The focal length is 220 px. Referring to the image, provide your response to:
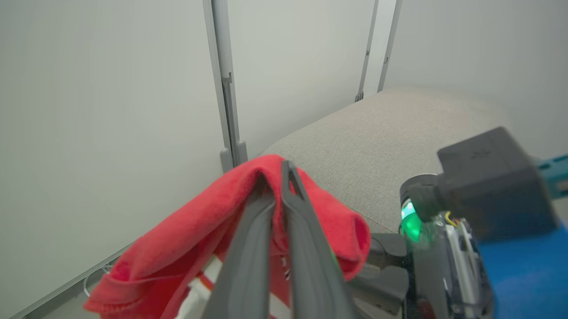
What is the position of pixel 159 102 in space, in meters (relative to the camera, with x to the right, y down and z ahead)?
(-0.336, -0.135, 0.577)

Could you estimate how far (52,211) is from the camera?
1.547ft

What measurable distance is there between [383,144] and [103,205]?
2.473 ft

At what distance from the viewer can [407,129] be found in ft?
2.05

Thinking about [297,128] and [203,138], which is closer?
[203,138]

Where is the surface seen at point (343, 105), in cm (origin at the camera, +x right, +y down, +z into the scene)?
(39.3, -31.1, 142.6)

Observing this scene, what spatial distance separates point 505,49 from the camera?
0.92m

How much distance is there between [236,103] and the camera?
0.77m

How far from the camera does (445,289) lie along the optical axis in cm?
9.4

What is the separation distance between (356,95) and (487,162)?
157.8 centimetres

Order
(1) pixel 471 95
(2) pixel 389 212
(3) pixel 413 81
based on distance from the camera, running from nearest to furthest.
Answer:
(2) pixel 389 212, (1) pixel 471 95, (3) pixel 413 81

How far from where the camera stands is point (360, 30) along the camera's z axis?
1.22m

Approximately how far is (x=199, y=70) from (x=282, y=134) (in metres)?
0.51

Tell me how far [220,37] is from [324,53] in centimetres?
58.3

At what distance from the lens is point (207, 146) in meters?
0.74

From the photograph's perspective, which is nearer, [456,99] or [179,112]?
[179,112]

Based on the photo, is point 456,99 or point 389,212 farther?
point 456,99

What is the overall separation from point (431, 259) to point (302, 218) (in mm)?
89

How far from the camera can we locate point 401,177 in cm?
44.9

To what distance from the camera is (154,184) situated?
2.110 ft

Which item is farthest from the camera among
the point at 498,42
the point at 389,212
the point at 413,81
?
the point at 413,81

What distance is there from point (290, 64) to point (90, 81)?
2.220 feet

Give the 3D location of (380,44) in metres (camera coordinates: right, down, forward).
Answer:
(0.586, -0.665, 1.304)
